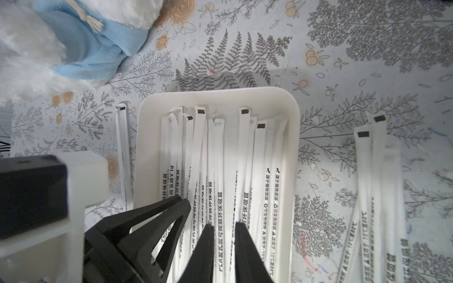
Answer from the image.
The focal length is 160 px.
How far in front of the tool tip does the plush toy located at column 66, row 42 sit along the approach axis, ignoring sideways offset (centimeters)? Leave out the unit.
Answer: 12.6
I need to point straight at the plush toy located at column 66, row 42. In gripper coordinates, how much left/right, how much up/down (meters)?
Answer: 0.165 to the left; 0.100 up
